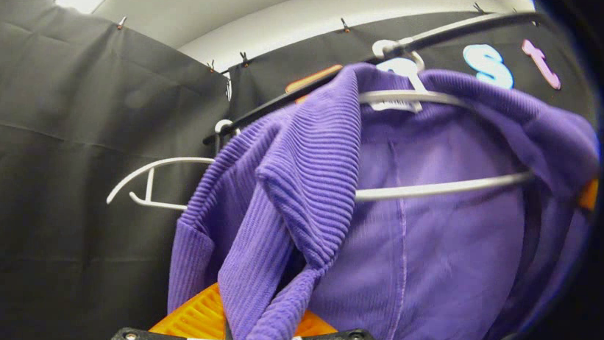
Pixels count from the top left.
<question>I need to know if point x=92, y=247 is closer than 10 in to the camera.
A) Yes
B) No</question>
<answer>B</answer>
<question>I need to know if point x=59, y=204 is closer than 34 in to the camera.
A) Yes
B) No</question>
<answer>A</answer>
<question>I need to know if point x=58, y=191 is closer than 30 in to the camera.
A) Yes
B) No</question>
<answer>A</answer>
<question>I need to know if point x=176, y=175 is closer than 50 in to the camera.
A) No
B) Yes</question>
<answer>B</answer>
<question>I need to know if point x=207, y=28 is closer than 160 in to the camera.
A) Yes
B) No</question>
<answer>A</answer>
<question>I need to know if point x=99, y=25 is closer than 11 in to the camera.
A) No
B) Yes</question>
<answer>A</answer>
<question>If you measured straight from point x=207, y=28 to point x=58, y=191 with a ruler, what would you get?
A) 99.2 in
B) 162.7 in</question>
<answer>A</answer>
